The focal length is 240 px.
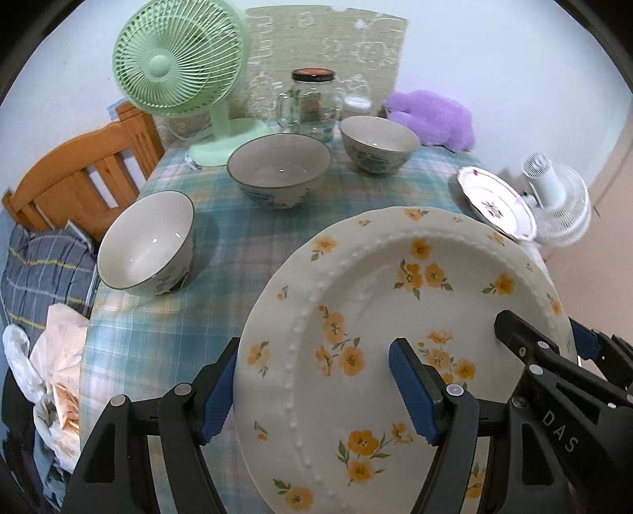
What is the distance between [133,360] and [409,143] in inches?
18.46

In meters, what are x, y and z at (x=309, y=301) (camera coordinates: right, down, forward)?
(-0.004, 0.012, 0.106)

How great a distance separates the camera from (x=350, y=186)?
0.34 meters

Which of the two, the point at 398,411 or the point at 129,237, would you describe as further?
the point at 129,237

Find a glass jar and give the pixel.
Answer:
[312, 103]

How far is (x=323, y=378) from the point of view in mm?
105

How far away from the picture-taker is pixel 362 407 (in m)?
0.11

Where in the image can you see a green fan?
(178,71)

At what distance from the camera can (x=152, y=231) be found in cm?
23.4

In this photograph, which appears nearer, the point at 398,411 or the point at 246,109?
the point at 398,411

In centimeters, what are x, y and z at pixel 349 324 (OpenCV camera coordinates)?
(1.5, 2.5, 12.1)

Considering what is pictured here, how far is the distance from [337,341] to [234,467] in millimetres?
165

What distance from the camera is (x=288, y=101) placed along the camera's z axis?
1.072ft

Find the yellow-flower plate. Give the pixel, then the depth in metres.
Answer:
(395,316), 0.130 metres

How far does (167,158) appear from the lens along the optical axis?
0.38 m

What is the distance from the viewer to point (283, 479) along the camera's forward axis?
2.68 inches

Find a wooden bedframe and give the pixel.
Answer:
(75,178)

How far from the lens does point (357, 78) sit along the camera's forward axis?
1.252 feet

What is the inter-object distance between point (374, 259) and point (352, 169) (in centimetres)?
28.6

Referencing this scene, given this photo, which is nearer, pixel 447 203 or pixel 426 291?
pixel 426 291

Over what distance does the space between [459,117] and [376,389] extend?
548 mm
